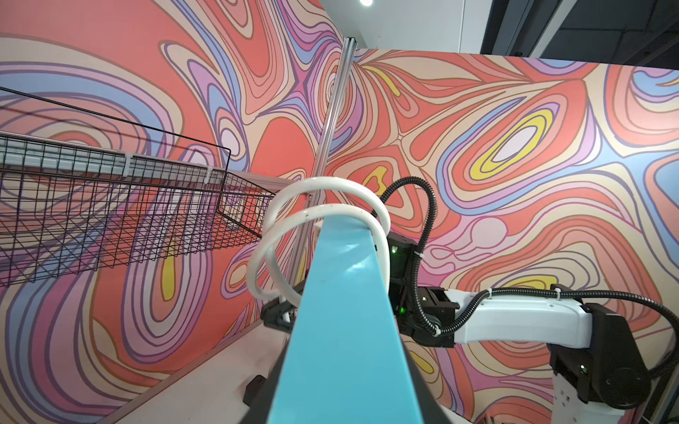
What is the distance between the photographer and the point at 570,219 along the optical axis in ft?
2.016

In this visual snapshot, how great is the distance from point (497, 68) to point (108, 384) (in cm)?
114.9

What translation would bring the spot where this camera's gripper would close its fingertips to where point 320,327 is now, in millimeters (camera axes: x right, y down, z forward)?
(-6, -19, -29)

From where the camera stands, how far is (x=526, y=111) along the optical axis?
2.123 feet

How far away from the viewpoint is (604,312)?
1.034 feet

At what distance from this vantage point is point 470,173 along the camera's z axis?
0.702 metres

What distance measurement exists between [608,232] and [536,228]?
146 millimetres

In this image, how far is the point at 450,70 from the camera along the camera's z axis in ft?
2.368

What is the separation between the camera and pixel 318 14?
0.700 meters

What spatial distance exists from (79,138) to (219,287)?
1.406 feet

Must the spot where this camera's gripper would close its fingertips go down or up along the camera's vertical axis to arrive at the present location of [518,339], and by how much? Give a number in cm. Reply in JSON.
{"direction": "down", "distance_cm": 12.8}

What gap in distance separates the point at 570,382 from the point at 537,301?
4.91 inches

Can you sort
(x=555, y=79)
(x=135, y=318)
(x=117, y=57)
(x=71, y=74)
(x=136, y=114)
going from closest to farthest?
1. (x=71, y=74)
2. (x=117, y=57)
3. (x=136, y=114)
4. (x=135, y=318)
5. (x=555, y=79)

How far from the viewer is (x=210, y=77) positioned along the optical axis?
479 millimetres

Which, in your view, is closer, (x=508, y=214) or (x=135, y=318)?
(x=135, y=318)

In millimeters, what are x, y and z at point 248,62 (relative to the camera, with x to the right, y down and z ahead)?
(-212, -316, 544)

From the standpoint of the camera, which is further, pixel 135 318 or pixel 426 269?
pixel 426 269

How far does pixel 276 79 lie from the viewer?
630 millimetres

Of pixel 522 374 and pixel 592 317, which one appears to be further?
pixel 522 374

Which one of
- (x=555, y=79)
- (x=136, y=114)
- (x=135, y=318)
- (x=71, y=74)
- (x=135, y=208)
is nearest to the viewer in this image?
(x=71, y=74)

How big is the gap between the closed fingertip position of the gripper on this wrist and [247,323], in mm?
813

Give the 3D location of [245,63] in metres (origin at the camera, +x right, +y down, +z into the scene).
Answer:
(-0.218, -0.310, 0.539)

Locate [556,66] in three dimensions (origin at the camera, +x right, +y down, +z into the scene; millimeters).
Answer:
(567, -350, 621)

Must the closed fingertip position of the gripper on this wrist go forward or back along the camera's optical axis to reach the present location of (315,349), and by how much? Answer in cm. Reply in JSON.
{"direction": "back", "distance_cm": 3.5}

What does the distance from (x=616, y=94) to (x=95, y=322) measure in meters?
1.204

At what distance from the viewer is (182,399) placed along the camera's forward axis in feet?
1.660

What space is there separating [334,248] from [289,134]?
0.675 m
